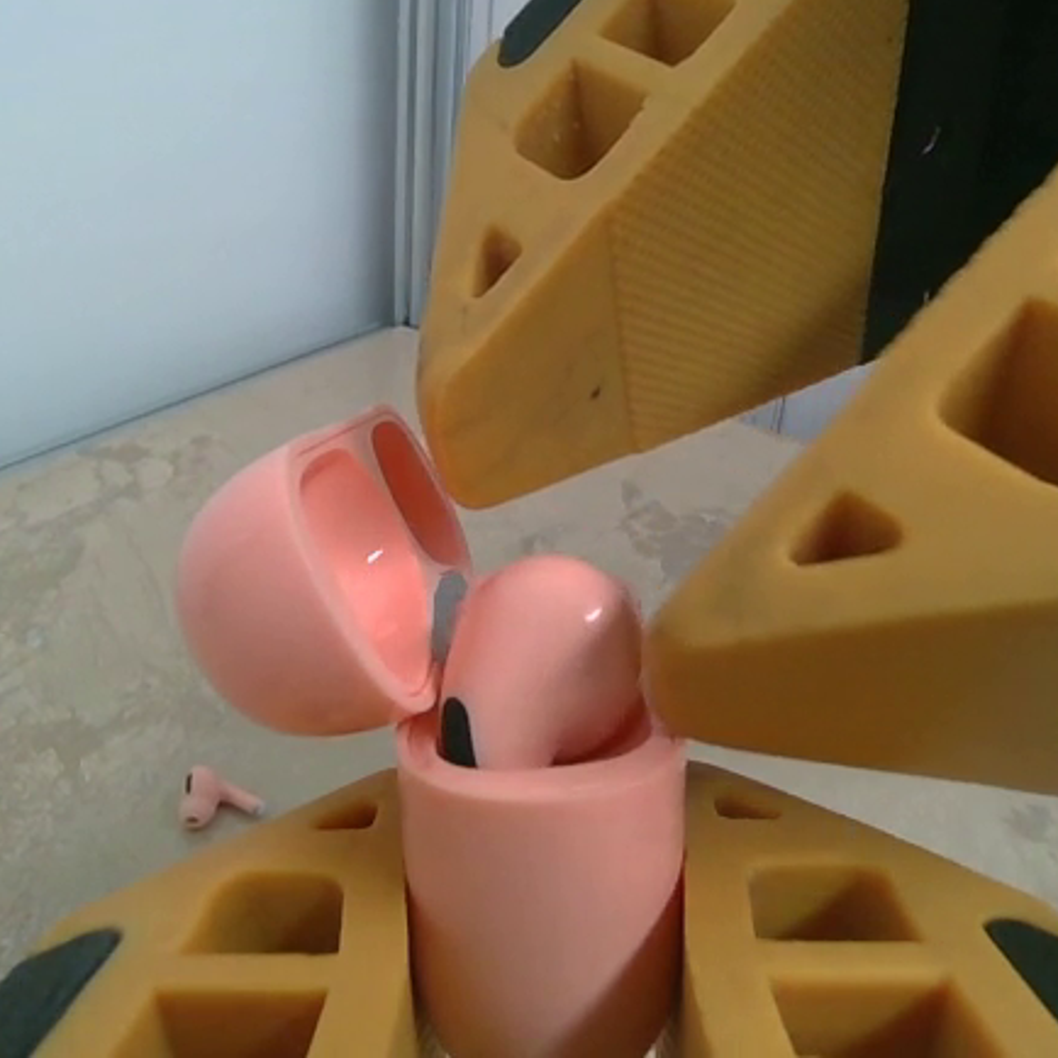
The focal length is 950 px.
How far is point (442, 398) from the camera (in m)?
0.075
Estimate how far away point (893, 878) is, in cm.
6.7
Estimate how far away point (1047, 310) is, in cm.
5.7
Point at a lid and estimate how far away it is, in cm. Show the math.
Location: (318, 557)
Opposite edges: (270, 455), (383, 725)
Size in the image = sqrt((383 - 270)**2 + (725 - 455)**2) = 293 px
Real size ~ 2.0 cm
Distance = focal length * real size / size in the image = 950 * 2.0 / 293 = 6.5 cm
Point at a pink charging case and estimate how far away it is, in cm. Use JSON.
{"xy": [547, 910], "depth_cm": 6.1}
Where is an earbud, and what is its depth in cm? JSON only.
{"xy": [210, 791], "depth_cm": 36.5}
